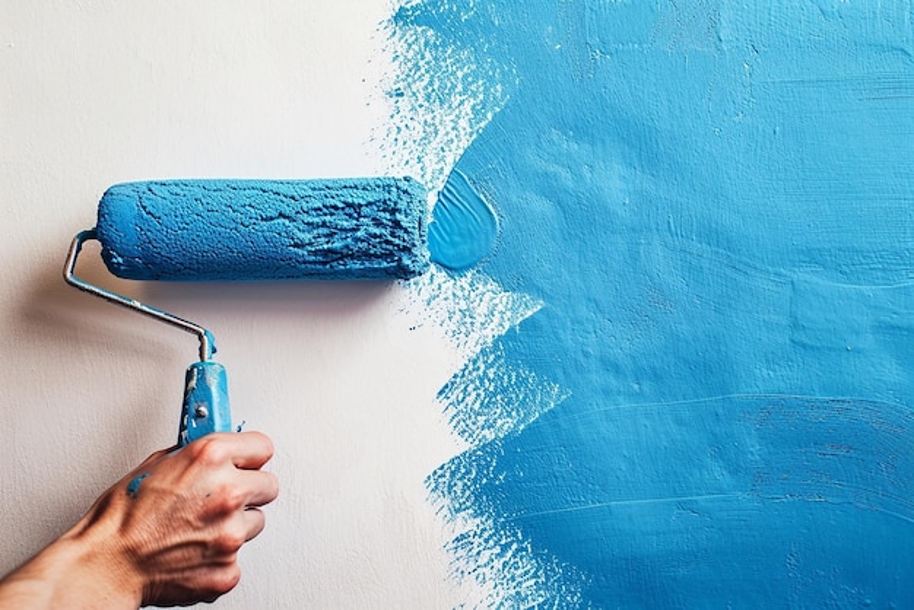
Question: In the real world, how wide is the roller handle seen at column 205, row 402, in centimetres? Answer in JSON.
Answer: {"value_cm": 2.8}

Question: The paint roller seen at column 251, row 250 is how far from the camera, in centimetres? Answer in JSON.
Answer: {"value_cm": 74.7}

